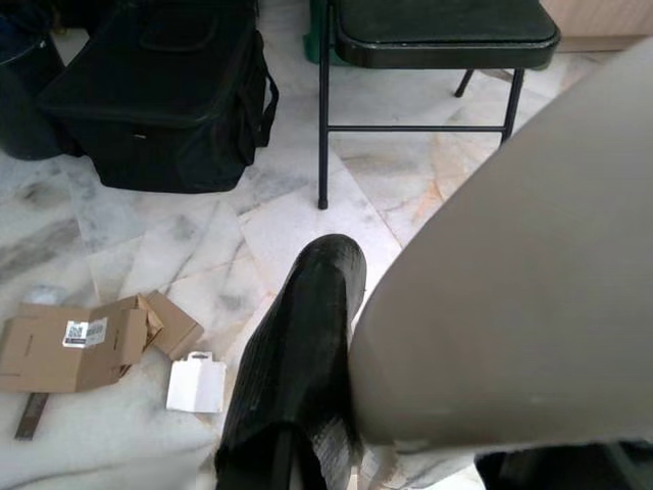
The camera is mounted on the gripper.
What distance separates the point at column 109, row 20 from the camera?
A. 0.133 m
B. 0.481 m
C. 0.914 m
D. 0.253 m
C.
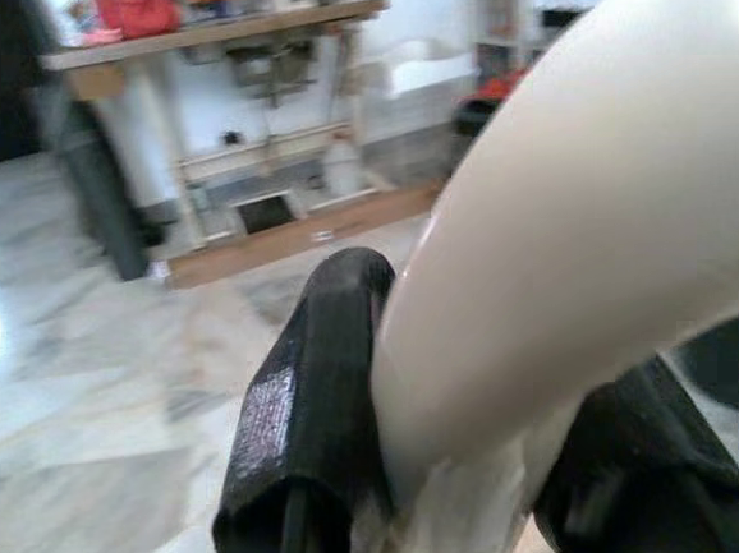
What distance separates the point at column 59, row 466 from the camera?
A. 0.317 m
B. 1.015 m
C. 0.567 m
B.
